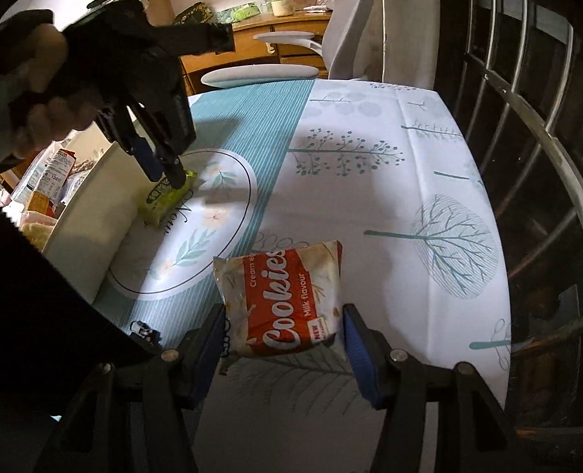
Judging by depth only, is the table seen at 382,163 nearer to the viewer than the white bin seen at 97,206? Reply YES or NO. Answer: NO.
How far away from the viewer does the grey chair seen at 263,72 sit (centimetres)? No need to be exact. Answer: Maybe 39 centimetres.
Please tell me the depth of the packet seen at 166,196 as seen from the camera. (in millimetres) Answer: It's roughly 233 millimetres from the lens.
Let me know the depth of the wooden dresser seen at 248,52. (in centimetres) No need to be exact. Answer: The wooden dresser seen at 248,52 sits about 81 centimetres away.
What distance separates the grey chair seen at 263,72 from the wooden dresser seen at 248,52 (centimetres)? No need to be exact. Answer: About 65 centimetres apart.
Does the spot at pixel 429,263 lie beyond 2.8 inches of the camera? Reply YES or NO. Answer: YES.
